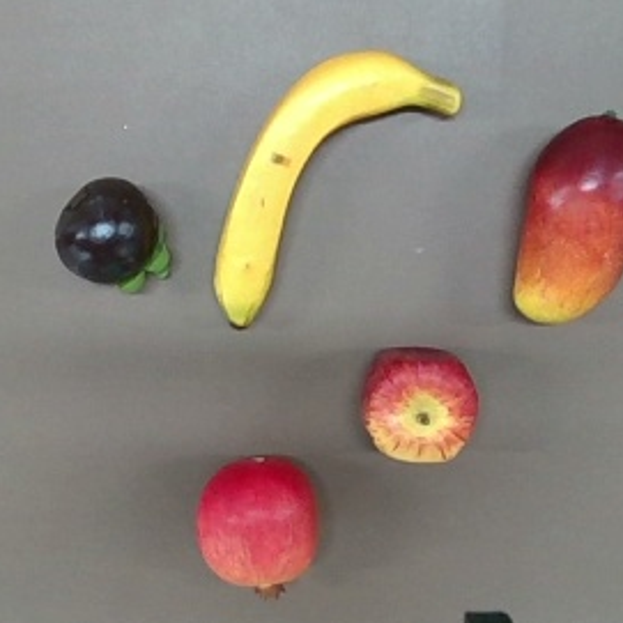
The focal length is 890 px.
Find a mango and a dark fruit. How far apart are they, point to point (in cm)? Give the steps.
Mango: pixel (582, 219), depth ≈ 48.1 cm
Dark fruit: pixel (109, 233), depth ≈ 50.4 cm
Gap in the image plane ≈ 26.0 cm
Depth gap = 50.4 − 48.1 = 2.3 cm
Total distance = √(gap in the image plane² + depth gap²) = √(26.0² + 2.3²) = 26.1 cm
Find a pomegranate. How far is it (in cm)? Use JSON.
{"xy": [260, 520], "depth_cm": 52.3}
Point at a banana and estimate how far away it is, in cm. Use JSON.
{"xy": [281, 162], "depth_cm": 50.7}
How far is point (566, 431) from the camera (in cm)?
56.0
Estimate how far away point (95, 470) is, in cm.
58.7
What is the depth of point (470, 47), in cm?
52.3
